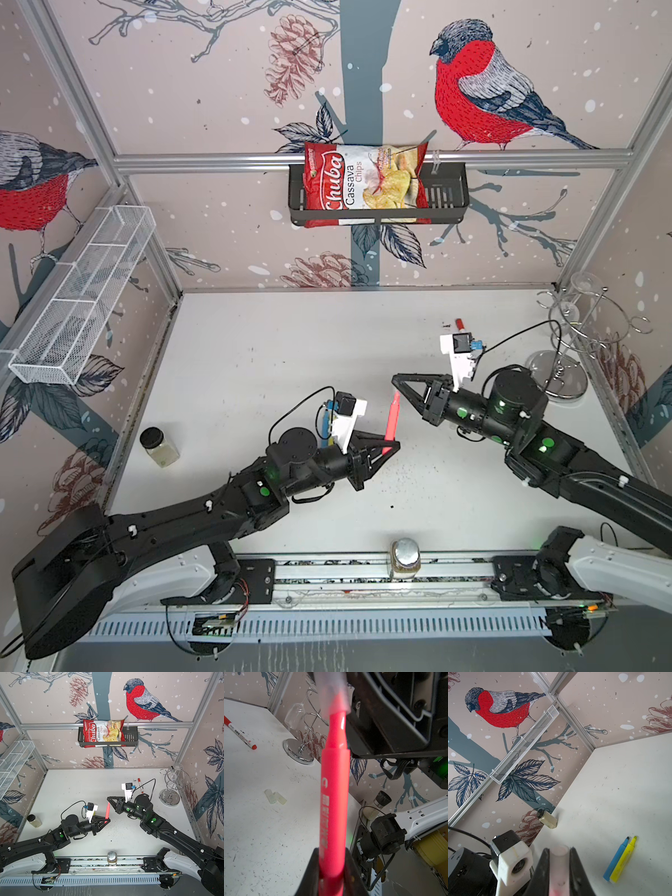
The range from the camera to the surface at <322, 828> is 6.6 cm.
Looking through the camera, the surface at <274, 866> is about 24.2 cm away.
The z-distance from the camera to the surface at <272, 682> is 62.5 cm.
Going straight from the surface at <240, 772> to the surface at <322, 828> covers 35.5 cm.
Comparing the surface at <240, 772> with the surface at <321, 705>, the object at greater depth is the surface at <240, 772>.
